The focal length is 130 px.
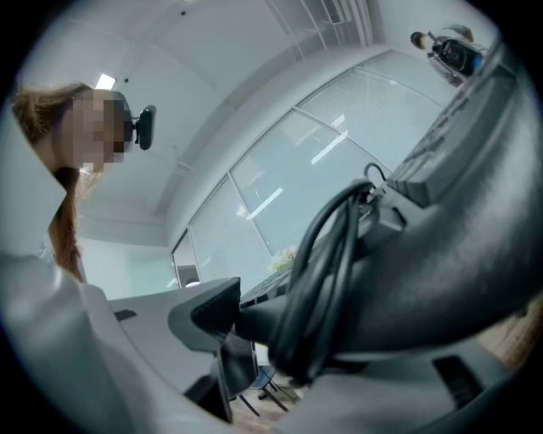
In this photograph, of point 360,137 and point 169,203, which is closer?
point 360,137

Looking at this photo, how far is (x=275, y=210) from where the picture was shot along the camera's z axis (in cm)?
69.6

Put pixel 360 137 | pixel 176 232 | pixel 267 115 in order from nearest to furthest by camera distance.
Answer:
pixel 360 137, pixel 267 115, pixel 176 232

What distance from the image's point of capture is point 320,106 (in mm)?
599

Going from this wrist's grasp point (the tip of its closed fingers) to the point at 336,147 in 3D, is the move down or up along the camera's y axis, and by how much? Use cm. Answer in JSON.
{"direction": "up", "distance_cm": 41.2}

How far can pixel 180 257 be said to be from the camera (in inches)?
40.38

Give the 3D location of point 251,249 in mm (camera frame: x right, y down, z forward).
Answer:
(-127, 198, 743)

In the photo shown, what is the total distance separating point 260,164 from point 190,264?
0.998 m

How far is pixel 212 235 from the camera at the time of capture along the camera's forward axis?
0.863 meters

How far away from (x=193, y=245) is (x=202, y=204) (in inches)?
13.67

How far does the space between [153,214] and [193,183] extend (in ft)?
3.048

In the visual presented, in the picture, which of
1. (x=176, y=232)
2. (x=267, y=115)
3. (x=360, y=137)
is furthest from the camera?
(x=176, y=232)

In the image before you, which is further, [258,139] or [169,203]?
[169,203]

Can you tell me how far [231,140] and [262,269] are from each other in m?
0.909

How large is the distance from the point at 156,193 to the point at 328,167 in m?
1.758

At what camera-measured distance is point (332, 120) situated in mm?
576

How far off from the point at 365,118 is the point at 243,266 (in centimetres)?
111.9

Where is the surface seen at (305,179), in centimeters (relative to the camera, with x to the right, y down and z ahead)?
(17.0, -19.3, 63.8)

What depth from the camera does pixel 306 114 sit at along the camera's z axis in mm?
633

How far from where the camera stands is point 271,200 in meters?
0.707

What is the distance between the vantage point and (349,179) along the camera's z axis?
55.4 centimetres

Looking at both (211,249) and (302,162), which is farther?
(211,249)

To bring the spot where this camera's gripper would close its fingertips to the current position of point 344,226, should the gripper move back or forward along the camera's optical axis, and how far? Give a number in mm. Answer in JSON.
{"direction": "back", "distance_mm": 48}

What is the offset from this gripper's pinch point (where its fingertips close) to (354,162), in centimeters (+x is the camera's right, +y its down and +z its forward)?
(40.8, -32.0, 43.7)

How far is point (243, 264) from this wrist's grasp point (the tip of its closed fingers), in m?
0.722

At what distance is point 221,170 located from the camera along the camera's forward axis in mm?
846

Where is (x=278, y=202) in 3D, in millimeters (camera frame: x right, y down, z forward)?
(31, -77, 691)
